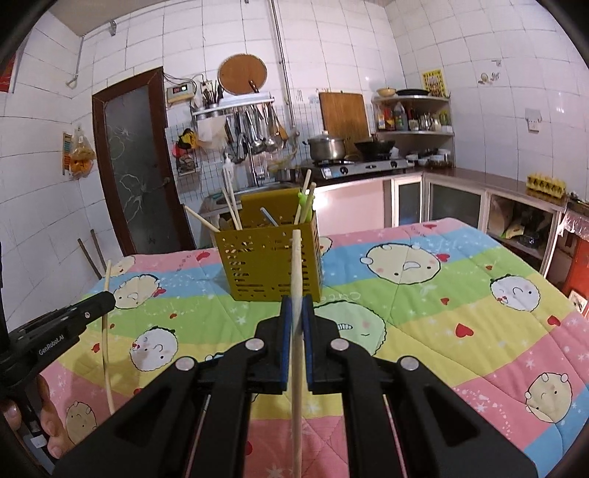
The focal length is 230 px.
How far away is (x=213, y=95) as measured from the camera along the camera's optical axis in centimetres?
129.8

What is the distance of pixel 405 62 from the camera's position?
1607 mm

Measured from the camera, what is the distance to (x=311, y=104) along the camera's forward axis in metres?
1.586

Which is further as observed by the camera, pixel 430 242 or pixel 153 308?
pixel 430 242

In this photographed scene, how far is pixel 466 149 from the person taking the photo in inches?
56.61

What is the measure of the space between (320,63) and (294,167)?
996 mm

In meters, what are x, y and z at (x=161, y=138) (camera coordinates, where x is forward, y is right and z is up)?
(1.324, -0.983, 0.755)

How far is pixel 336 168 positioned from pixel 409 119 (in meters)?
1.083

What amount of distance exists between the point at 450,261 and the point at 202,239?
5.517 feet

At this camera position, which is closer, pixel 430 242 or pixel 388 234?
pixel 430 242

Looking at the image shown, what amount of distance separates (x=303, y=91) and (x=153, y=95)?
3.867 feet

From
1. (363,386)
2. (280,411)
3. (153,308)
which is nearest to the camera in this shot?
(363,386)

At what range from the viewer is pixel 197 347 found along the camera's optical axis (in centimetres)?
28.0

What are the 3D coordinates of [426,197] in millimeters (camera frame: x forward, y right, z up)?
(1471, 978, 328)

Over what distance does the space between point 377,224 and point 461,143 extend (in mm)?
1155

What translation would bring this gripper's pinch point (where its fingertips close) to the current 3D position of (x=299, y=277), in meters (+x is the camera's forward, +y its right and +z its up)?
(0.008, 0.001, 0.014)

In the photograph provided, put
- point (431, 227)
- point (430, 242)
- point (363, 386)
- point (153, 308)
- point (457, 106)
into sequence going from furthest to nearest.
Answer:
1. point (457, 106)
2. point (431, 227)
3. point (430, 242)
4. point (153, 308)
5. point (363, 386)

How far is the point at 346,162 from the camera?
1.406 m

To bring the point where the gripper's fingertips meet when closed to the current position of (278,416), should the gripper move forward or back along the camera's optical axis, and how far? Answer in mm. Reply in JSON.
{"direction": "forward", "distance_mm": 50}

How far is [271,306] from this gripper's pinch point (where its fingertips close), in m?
0.236

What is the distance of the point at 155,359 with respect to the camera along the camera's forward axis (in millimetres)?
254

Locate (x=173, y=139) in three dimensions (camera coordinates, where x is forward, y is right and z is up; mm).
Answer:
(1357, -885, 741)

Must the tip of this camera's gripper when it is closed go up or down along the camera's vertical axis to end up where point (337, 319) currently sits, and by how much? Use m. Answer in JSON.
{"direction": "down", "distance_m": 0.072}

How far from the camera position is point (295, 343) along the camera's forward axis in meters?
0.107

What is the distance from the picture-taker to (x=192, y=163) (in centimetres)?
130.9

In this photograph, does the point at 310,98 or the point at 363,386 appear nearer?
the point at 363,386

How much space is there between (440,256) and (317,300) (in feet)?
0.848
